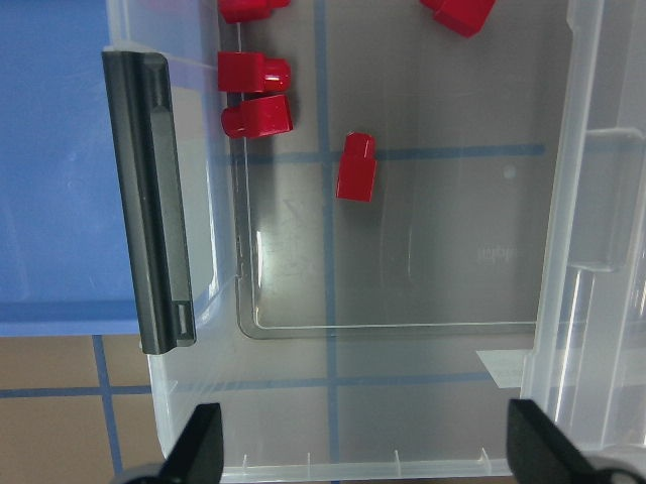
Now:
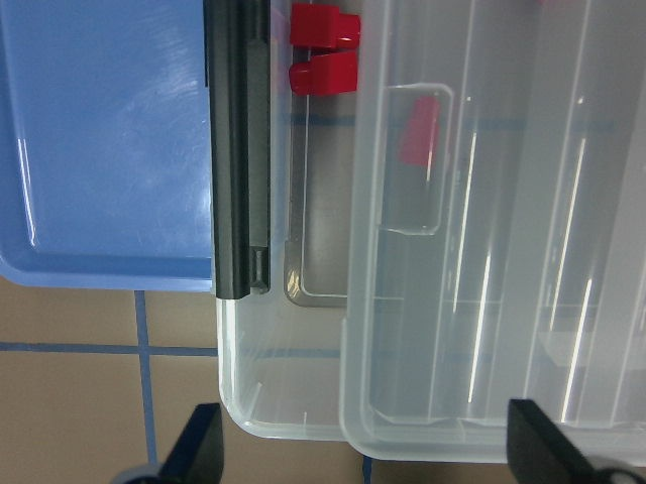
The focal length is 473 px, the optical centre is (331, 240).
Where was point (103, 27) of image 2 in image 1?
[39, 83]
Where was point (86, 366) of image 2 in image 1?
[50, 410]
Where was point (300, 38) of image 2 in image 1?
[228, 85]
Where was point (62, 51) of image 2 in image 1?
[1, 109]
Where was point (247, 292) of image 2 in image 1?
[174, 345]
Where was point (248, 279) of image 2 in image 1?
[173, 333]
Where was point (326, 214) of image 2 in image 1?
[272, 249]
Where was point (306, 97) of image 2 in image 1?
[243, 138]
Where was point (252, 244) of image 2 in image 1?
[174, 299]
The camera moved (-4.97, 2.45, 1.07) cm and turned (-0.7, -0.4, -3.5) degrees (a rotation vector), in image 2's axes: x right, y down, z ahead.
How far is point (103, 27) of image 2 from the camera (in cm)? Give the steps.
In image 1: (39, 83)
Lens distortion: small
Without the rotation = (39, 83) rotated by (0.7, 0.4, 3.5) degrees = (53, 60)
Shift in x = 53 − 103 = -50 px
Pixels from centre = 53 − 331 = -278 px
Depth = (focal length × move right − pixels from centre × move ahead) ÷ shift = (473 × (-4.97) − (-278) × 1.07) ÷ (-50) = (-2350.81 − (-297.46)) ÷ (-50) = -2053.35 ÷ (-50) = 41.1 cm
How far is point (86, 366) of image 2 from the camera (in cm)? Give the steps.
In image 1: (50, 410)
Lens distortion: small
Without the rotation = (50, 410) rotated by (0.7, 0.4, 3.5) degrees = (46, 386)
Shift in x = 46 − 86 = -40 px
Pixels from centre = 46 − 331 = -285 px
Depth = (focal length × move right − pixels from centre × move ahead) ÷ shift = (473 × (-4.97) − (-285) × 1.07) ÷ (-40) = (-2350.81 − (-304.95)) ÷ (-40) = -2045.86 ÷ (-40) = 51.1 cm
